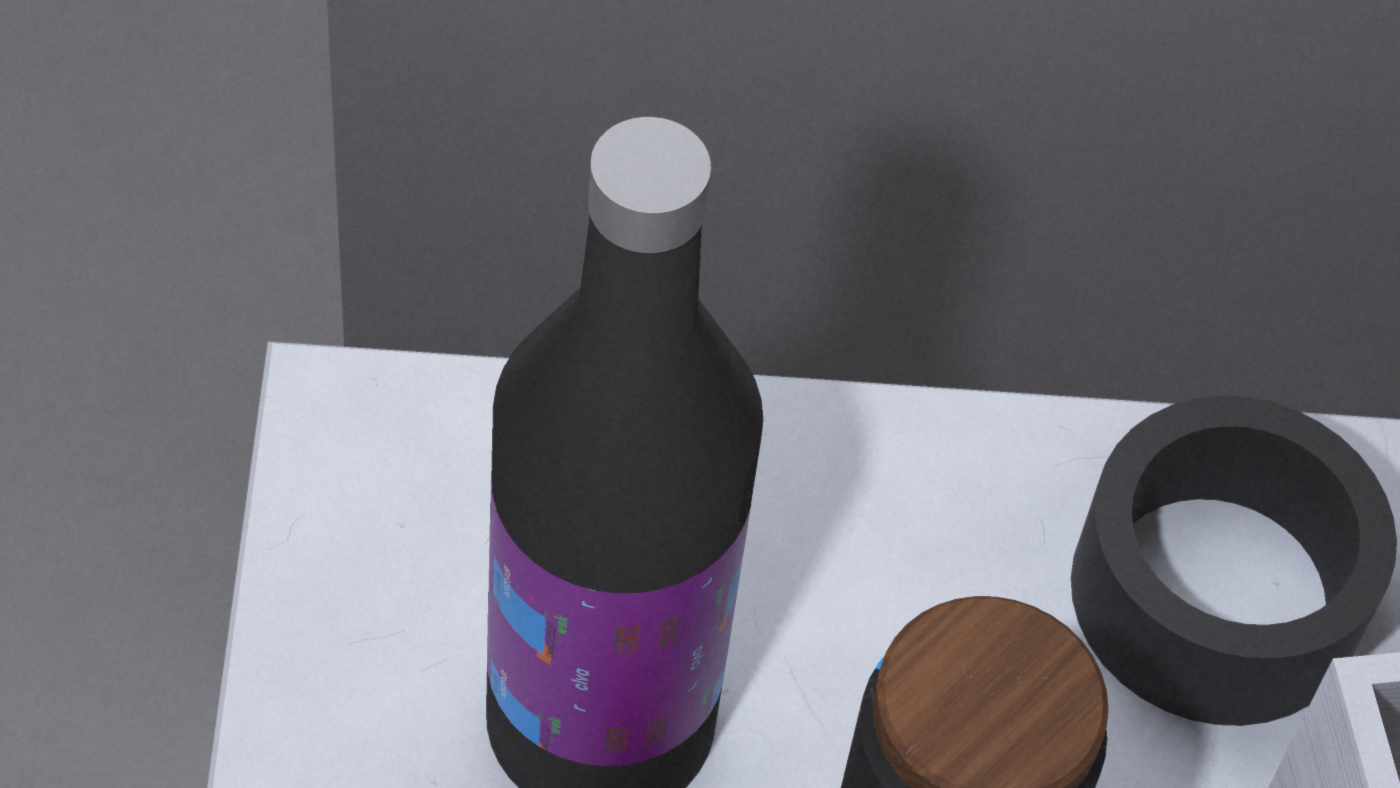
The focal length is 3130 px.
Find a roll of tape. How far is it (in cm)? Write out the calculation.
Position in the image: (1262, 479)
Edge pixels: (1156, 706), (1302, 413)
Span in the image = sqrt((1302 - 1156)^2 + (706 - 413)^2) = 327 px
True span: about 11.1 cm
Distance from the camera = focal length * true span / span in the image = 3130 * 11.1 / 327 = 106.2 cm
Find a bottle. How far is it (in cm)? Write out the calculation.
Position in the image: (620, 493)
Edge pixels: (492, 449), (758, 457)
Span in the image = sqrt((758 - 492)^2 + (457 - 449)^2) = 266 px
True span: about 7.4 cm
Distance from the camera = focal length * true span / span in the image = 3130 * 7.4 / 266 = 87.1 cm
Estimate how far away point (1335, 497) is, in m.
1.05
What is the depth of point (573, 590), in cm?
88.9
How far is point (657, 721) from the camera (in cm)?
95.9
